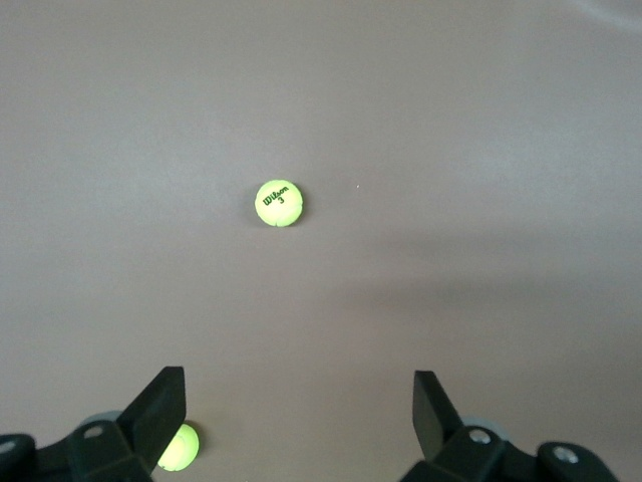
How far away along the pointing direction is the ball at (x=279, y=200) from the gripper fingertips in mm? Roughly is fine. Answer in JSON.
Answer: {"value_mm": 393}
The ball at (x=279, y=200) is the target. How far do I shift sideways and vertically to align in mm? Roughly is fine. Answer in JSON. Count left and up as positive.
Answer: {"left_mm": 53, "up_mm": 91}
